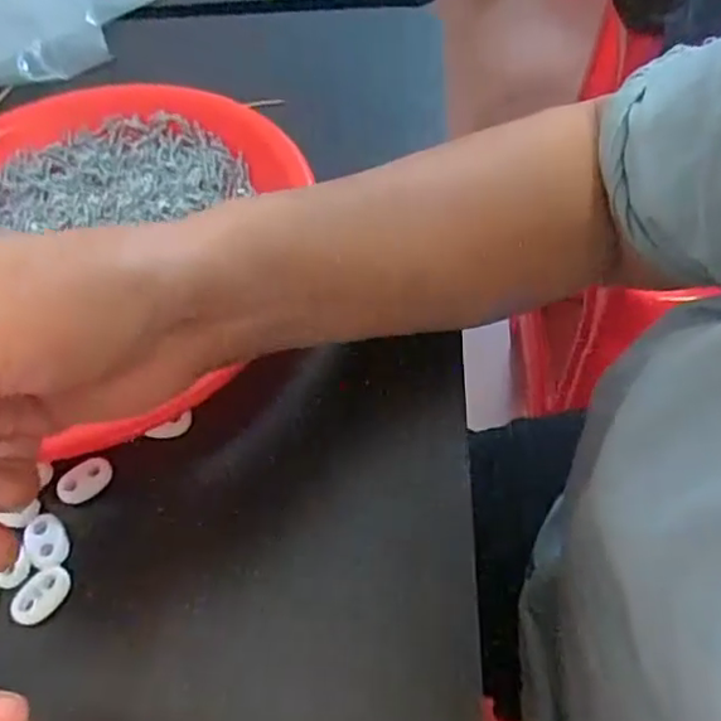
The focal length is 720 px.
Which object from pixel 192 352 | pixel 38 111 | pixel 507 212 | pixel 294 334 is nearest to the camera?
pixel 192 352

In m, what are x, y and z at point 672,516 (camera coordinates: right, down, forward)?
(0.111, 0.055, 0.250)

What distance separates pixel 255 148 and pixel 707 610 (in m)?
0.31

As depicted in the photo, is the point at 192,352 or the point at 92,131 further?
the point at 92,131

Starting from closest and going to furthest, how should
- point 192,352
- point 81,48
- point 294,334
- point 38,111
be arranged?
1. point 192,352
2. point 294,334
3. point 38,111
4. point 81,48

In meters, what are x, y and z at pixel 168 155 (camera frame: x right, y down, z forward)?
(-0.107, -0.115, 0.405)

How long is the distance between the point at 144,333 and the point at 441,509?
280 millimetres

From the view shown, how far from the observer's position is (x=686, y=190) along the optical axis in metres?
0.27

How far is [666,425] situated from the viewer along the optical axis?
26.1 centimetres

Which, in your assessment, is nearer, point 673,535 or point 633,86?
point 673,535

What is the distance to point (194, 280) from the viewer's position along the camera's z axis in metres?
0.23

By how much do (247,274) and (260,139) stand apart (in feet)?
0.58

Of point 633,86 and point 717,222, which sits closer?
point 717,222

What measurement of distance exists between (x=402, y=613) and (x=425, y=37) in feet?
1.31

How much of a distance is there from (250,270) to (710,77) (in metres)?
0.19

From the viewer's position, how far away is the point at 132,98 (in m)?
0.42

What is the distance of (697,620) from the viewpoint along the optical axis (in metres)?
0.23

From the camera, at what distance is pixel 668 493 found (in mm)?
254

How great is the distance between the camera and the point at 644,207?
0.29 m

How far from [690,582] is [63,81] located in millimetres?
458

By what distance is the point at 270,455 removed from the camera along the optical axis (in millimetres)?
438

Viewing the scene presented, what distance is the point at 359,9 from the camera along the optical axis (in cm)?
48.7

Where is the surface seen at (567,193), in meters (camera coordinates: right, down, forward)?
(0.094, -0.075, 0.314)
